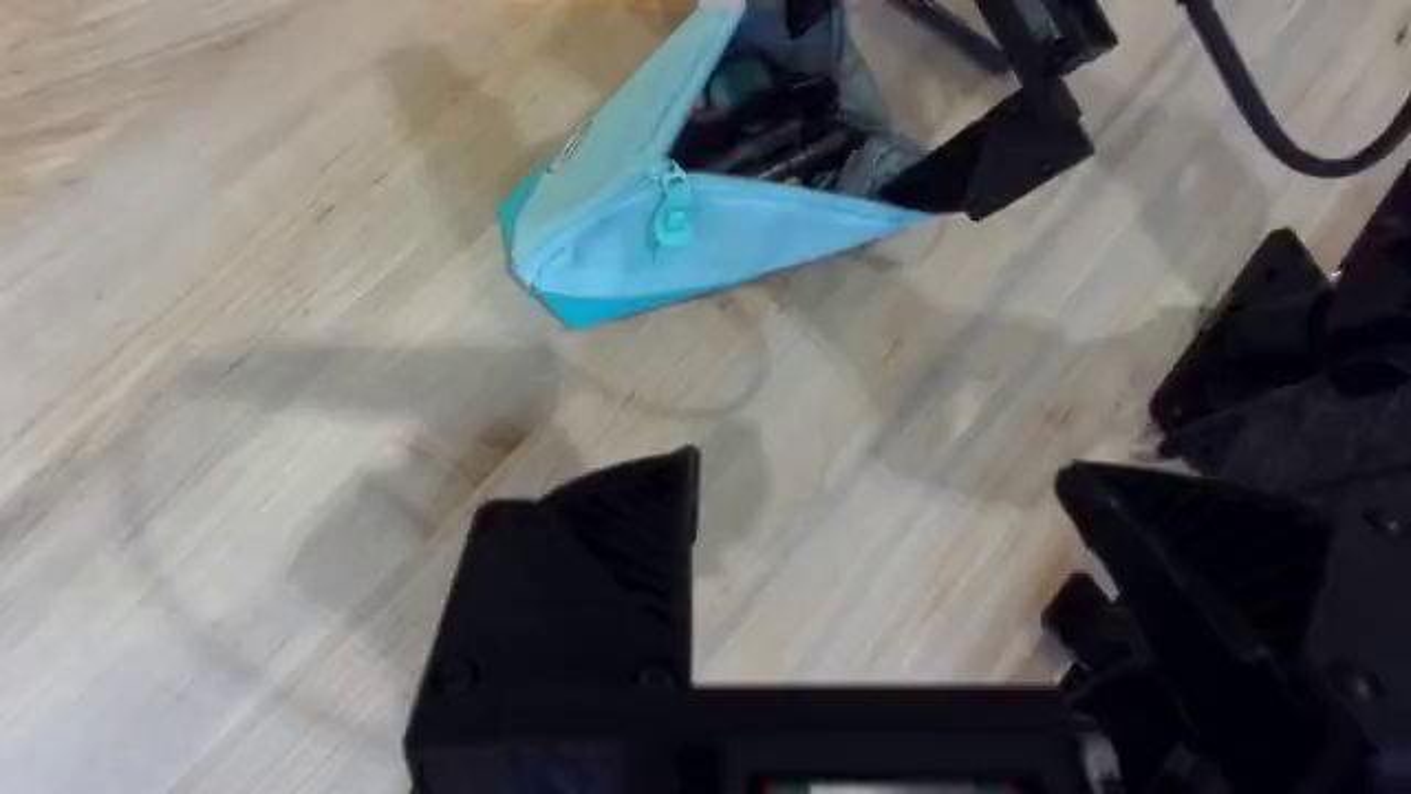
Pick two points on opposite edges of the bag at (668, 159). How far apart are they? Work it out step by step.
Real span ≈ 22.3 cm
Endpoints: (501, 213), (879, 92)
Span in pixels = √((879 − 501)² + (213 − 92)²) = 397 px
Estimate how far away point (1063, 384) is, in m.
0.55
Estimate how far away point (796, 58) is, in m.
0.44
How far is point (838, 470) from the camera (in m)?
0.48
